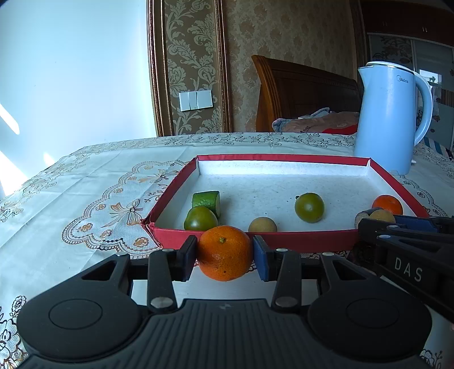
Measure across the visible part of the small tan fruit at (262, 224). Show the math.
Real size ~ 2.6 cm
Edges: (249, 224), (276, 224)
Size in the image = 276 - 249 = 27 px
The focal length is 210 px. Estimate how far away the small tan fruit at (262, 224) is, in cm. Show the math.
Distance = focal length * real size / size in the image = 210 * 2.6 / 27 = 20.2 cm
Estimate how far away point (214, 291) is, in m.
0.16
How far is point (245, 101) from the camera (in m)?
1.19
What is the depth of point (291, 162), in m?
0.34
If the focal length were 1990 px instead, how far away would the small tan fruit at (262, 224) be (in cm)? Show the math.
Distance = focal length * real size / size in the image = 1990 * 2.6 / 27 = 191.6 cm
